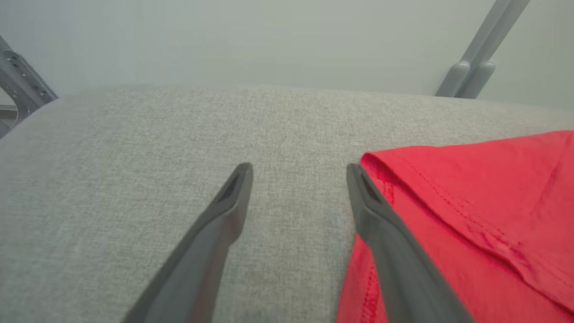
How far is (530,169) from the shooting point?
0.15 m

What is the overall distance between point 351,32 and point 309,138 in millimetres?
360

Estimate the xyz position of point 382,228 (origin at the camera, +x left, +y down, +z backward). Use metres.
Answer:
(-0.031, 0.021, -0.076)

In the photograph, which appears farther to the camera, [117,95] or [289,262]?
[117,95]

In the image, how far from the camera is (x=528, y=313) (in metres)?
0.10

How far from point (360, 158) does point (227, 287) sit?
112 millimetres

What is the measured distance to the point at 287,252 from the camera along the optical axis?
12.3 centimetres

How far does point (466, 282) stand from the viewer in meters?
0.11

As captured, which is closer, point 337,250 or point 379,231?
point 379,231

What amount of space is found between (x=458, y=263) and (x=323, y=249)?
69 millimetres

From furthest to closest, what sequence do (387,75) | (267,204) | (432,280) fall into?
(387,75) → (267,204) → (432,280)

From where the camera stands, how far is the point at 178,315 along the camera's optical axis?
55mm

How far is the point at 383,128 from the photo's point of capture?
18.6 cm

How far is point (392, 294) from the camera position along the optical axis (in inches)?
2.59

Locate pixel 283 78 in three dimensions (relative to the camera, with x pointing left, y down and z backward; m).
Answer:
(0.006, -0.185, -0.522)

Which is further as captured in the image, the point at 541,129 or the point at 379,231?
the point at 541,129

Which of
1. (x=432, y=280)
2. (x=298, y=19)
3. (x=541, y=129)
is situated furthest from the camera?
(x=298, y=19)

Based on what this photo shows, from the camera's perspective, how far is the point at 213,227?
7.4 cm

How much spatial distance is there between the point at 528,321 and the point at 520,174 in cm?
9.1

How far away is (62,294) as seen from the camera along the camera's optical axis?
0.368 feet

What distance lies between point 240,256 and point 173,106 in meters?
0.14

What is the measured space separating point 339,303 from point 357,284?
0.01 metres

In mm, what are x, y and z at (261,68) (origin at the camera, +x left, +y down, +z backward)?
(54, -201, -504)
